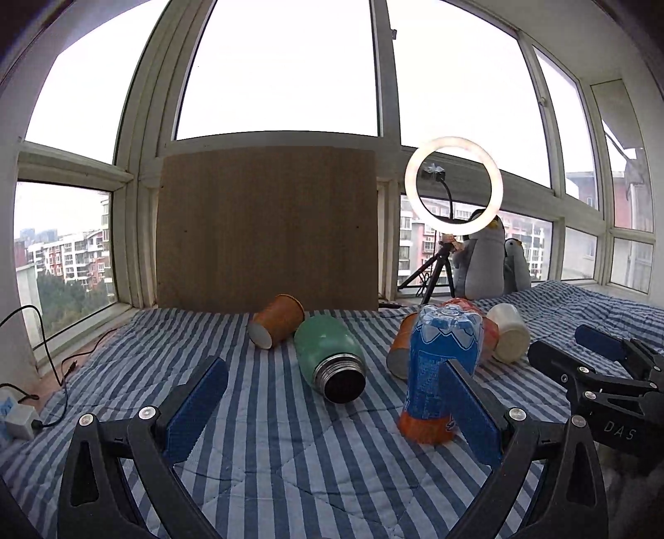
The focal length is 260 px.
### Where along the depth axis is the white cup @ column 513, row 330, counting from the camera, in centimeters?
31.5 centimeters

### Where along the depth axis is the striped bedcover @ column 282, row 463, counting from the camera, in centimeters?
17.7 centimeters

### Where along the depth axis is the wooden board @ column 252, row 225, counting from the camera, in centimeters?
55.9 centimeters

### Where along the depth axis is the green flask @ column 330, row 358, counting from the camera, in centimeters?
25.9 centimeters

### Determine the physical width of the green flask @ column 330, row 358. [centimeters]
7.5 centimeters

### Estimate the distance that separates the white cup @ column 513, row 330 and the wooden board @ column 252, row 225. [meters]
0.560 meters

